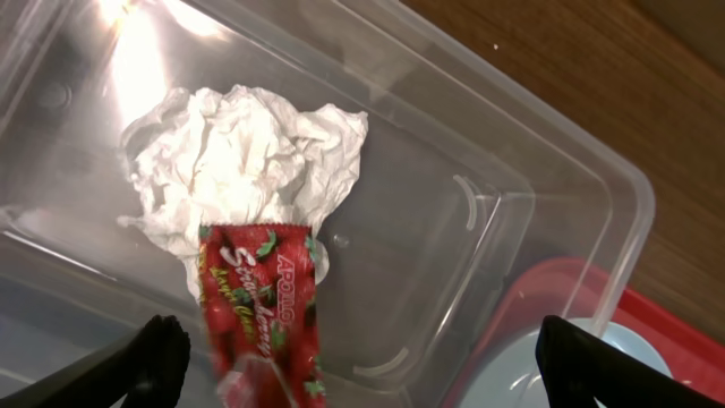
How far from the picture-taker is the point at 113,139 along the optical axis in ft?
0.674

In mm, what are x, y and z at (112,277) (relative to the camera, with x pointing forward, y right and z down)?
(211, -146, 42)

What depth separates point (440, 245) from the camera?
0.249 m

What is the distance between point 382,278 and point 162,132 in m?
0.155

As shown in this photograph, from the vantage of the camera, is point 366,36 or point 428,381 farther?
point 428,381

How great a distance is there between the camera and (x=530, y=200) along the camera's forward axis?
261 millimetres

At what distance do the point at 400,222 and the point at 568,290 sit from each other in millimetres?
135

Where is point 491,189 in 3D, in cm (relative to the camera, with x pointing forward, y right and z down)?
(25.1, 8.7, -1.0)

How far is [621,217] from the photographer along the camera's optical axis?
27.8 centimetres

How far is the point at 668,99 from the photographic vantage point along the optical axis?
0.927ft

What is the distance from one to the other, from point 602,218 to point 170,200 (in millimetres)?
294

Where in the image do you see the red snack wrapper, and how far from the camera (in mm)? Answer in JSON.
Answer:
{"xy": [258, 306], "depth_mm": 167}

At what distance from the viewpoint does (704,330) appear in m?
0.301

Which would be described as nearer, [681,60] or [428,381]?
[428,381]

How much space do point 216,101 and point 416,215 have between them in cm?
13.8

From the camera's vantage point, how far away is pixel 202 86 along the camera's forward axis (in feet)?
0.697

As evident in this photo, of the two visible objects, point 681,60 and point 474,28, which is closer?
point 474,28

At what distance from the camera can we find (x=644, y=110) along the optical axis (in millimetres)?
279
